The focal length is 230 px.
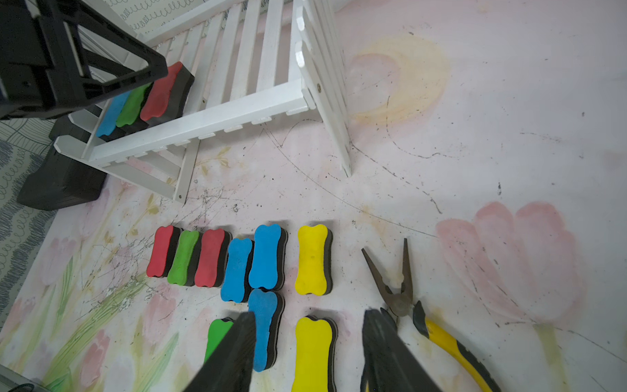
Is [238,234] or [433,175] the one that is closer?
[433,175]

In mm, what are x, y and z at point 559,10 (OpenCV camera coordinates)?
(292, -205, 278)

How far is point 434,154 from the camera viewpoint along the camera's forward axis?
0.887 feet

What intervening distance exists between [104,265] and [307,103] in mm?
473

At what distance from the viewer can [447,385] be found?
0.655ft

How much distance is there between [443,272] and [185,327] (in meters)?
0.321

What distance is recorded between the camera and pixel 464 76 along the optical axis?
29.1 centimetres

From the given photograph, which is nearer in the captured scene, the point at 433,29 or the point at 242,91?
the point at 242,91

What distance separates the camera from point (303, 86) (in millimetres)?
170

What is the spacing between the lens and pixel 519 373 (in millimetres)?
188

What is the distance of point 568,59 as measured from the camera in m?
0.256

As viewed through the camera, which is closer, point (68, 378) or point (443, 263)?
point (443, 263)

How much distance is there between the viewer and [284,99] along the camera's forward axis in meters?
0.181

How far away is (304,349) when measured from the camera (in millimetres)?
228

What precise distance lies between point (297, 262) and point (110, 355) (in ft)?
1.041

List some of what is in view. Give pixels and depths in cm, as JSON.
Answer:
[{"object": "floral mat", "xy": [479, 133], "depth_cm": 26.1}]

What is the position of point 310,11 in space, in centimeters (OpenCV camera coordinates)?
(-0.2, -14.1, 18.6)

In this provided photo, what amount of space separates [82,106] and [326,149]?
9.76 inches
